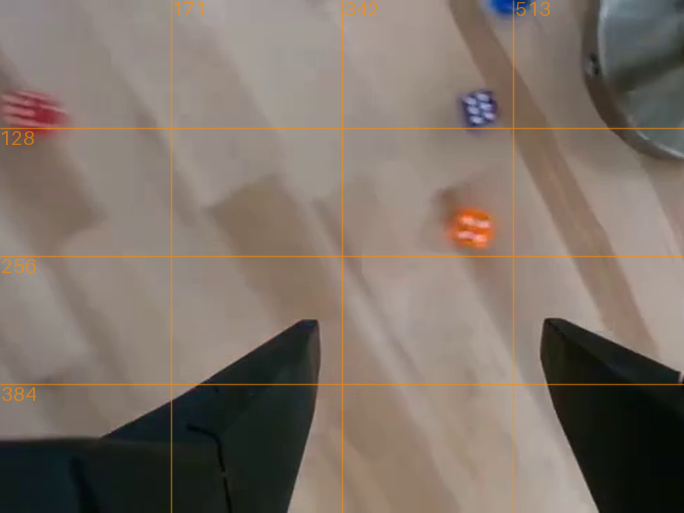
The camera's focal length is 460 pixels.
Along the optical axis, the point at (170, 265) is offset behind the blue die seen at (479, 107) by 37 mm.
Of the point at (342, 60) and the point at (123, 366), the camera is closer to the point at (342, 60).
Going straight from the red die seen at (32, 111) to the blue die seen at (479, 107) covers 191 mm.
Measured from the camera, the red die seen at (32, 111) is 213 mm away.
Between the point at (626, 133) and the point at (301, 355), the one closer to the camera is the point at (301, 355).
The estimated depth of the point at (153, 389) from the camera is 238 mm.
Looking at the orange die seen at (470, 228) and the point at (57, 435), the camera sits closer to the orange die seen at (470, 228).
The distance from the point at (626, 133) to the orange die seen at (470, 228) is 76 mm.
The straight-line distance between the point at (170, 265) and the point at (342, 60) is 122 mm.
